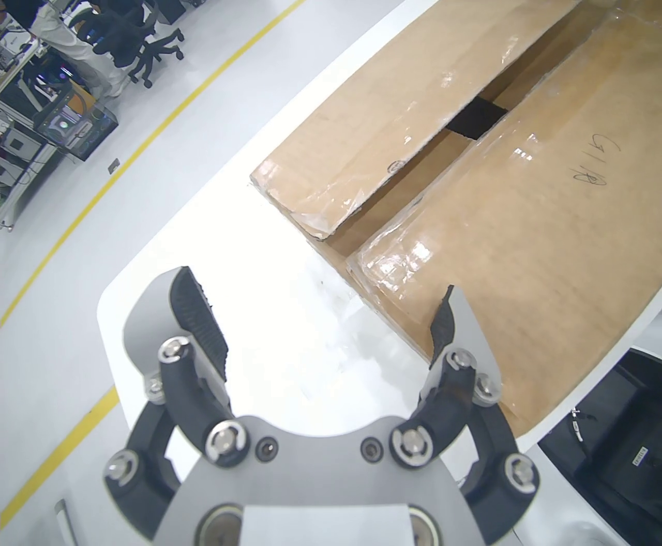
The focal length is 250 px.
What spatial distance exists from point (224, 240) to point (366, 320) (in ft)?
0.902

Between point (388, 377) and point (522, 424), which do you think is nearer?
point (522, 424)

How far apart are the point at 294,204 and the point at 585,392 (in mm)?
329

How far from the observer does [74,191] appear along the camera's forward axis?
1.930 meters

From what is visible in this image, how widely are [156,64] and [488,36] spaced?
315.6 cm

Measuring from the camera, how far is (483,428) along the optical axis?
0.076 metres

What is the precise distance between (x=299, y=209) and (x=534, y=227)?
0.465ft

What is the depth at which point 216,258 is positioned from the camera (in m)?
0.414

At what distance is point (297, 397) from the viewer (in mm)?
303

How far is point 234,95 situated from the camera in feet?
5.171

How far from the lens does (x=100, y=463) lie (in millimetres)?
1092

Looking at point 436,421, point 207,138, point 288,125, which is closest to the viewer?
point 436,421

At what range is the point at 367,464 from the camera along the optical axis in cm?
5.6

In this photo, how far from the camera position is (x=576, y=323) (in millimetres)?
116

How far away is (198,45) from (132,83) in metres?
0.796

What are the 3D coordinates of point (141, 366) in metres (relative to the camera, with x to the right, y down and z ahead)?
(-0.063, 0.032, 0.084)

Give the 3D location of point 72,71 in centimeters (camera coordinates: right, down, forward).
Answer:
(-236.2, -194.0, 204.8)

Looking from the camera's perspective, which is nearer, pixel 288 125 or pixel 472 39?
pixel 472 39

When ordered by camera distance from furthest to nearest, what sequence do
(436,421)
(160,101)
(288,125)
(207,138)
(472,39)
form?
(160,101), (207,138), (288,125), (472,39), (436,421)

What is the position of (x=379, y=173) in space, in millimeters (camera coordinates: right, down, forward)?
(38, -67, 161)

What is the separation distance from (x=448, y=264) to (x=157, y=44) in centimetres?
308.7

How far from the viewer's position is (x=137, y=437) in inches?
2.81

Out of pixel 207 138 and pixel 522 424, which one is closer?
pixel 522 424
